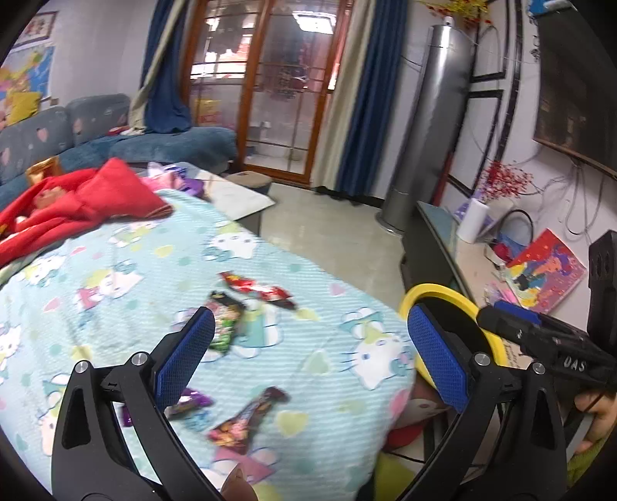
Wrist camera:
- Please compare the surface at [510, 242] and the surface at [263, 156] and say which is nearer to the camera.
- the surface at [510, 242]
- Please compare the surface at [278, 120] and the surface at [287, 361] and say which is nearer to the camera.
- the surface at [287, 361]
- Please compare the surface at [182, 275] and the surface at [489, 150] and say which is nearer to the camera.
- the surface at [182, 275]
